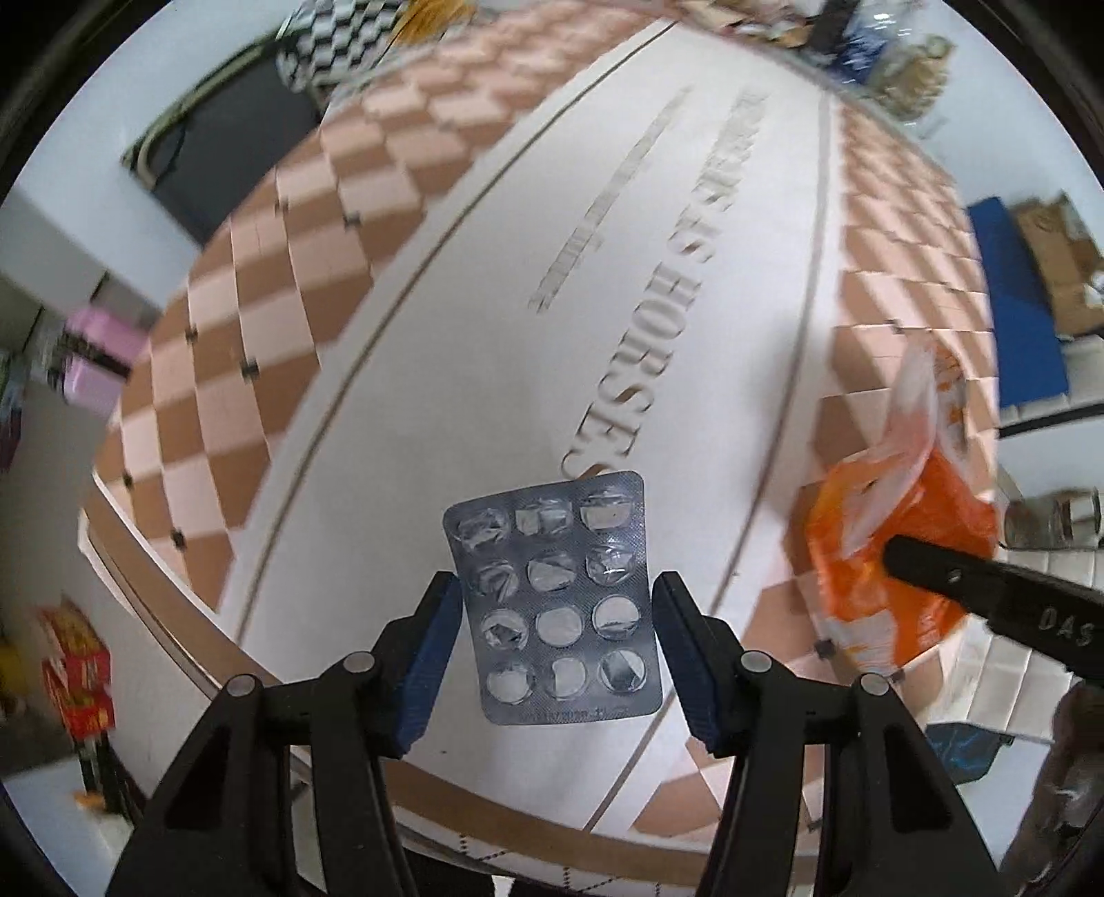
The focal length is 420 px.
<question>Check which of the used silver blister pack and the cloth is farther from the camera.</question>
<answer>The cloth</answer>
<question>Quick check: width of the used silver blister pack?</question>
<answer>5.2 centimeters</answer>
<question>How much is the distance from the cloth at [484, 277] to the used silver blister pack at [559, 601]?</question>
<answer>21.8 centimeters</answer>
